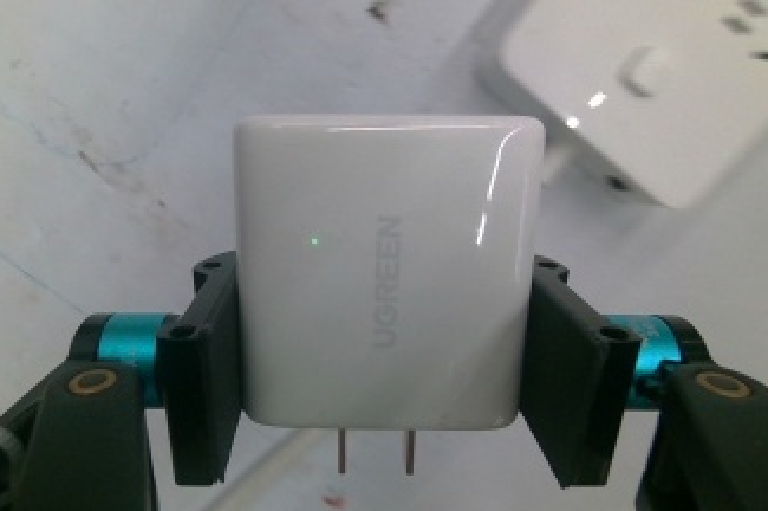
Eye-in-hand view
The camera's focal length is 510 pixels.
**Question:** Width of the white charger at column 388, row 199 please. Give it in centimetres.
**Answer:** about 4.9 centimetres

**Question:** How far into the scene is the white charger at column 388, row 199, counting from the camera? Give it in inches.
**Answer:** about 3.3 inches

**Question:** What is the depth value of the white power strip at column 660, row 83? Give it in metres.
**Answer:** about 0.162 metres

